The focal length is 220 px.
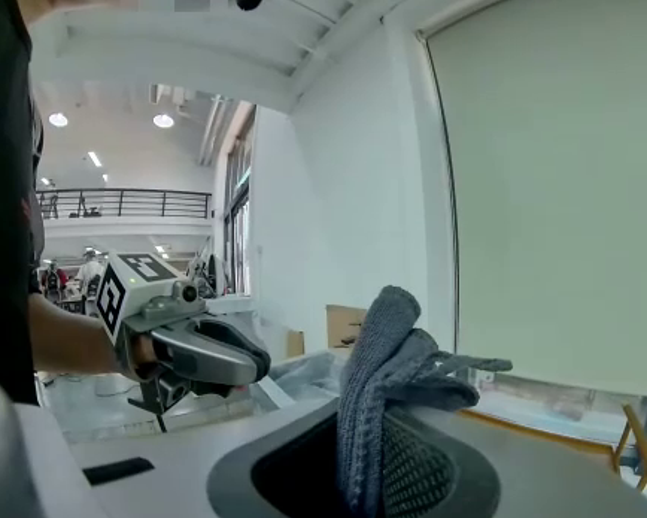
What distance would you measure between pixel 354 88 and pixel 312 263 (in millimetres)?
1201

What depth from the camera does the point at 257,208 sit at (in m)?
2.845

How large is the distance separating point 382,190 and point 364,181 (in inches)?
6.21

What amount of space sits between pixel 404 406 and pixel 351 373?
0.027m

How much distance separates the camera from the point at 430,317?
772 millimetres

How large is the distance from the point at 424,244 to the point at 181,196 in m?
8.323

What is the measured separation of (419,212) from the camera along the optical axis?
0.842 meters

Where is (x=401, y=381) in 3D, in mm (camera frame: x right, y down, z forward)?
(32, 51, 80)

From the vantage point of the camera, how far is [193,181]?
690.2 cm

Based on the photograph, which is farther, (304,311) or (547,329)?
(304,311)

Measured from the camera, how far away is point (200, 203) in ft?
23.980

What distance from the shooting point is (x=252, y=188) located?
10.104 ft

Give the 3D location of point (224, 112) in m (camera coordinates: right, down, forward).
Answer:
(-2.623, -3.782, 5.305)

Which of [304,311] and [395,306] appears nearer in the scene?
[395,306]

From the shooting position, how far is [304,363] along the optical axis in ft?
3.270

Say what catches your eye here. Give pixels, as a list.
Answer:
- railed gallery (130, 199)

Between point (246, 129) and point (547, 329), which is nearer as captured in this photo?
point (547, 329)

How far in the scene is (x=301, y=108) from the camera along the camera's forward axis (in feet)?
6.280
